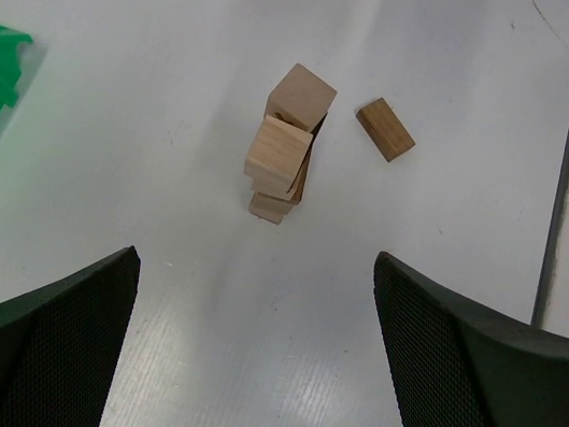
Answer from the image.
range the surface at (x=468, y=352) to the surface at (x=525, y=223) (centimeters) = 41.5
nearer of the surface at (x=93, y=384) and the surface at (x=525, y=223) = surface at (x=93, y=384)
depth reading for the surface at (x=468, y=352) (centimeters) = 7.9
